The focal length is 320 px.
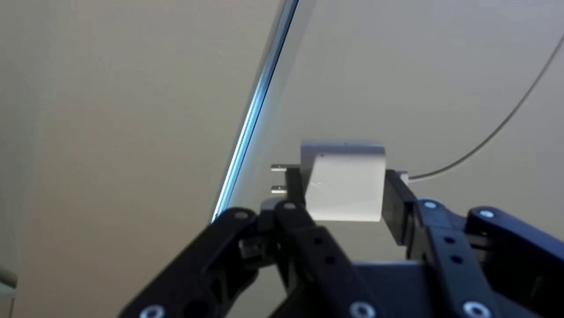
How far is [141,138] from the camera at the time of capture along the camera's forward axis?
67.6 centimetres

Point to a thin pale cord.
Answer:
[489, 138]

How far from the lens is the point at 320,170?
15.4cm

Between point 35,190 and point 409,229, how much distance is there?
0.876 m

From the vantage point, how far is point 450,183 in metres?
0.639

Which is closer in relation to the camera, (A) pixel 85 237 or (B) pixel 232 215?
(B) pixel 232 215

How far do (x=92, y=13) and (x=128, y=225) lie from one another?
0.453 metres

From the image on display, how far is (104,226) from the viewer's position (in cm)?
76.6

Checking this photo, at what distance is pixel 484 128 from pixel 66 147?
846 millimetres

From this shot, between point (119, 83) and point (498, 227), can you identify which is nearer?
point (498, 227)

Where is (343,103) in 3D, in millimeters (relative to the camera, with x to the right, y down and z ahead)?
(111, -105, 601)

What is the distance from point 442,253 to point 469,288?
0.016 meters

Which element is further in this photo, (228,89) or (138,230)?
(138,230)

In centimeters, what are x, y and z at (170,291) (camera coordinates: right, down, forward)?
(-2.9, 3.4, 8.3)

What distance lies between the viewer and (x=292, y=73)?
1.937 ft

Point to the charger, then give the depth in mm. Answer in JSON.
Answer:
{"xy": [346, 188], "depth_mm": 156}

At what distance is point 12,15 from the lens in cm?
61.1

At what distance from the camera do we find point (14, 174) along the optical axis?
0.740m

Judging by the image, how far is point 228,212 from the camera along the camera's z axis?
11.9 centimetres
